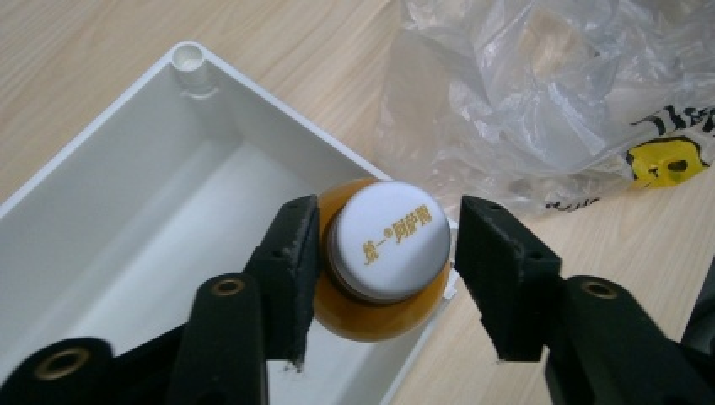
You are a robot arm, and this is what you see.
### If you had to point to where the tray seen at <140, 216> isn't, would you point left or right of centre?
right

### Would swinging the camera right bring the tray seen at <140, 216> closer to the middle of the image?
no

